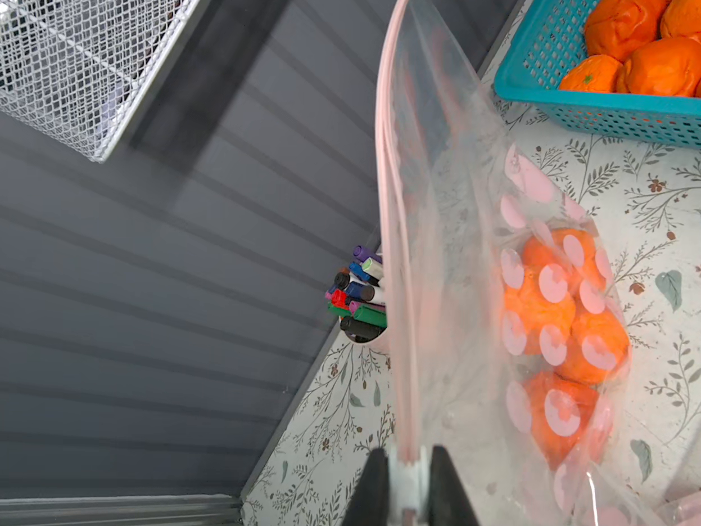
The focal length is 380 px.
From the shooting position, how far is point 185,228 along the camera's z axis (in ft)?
1.59

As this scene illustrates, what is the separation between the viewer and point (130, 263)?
1.550ft

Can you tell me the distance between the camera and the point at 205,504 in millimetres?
622

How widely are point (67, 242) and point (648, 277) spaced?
570mm

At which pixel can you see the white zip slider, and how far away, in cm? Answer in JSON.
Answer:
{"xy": [408, 484], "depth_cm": 8.1}

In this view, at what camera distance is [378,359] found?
51.2cm

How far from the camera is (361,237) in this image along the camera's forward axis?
0.61 m

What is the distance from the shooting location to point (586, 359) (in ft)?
0.76

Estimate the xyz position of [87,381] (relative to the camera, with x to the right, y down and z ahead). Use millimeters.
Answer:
(-300, 128, 497)

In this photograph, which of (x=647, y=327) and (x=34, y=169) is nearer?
(x=647, y=327)

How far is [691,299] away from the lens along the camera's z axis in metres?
0.27

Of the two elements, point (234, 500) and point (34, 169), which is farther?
point (234, 500)

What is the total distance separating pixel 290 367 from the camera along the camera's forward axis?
629mm

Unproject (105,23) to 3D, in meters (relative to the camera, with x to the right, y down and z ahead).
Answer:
(-0.174, -0.164, 0.300)

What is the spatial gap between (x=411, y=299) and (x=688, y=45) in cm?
37.1

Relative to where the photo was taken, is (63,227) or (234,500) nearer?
(63,227)

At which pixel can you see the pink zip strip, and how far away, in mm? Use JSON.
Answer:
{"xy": [385, 148], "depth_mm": 99}

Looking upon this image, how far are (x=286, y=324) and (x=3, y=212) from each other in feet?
1.07
